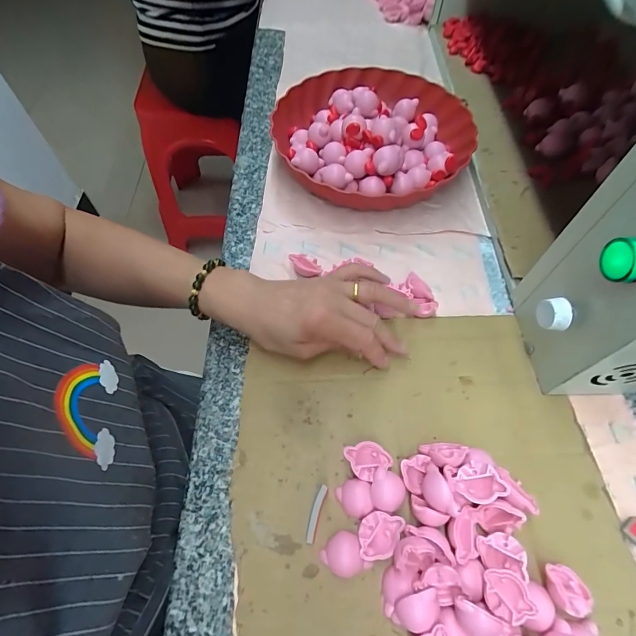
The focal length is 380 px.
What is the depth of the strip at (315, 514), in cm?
28.4
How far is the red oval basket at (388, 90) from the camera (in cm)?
46.6
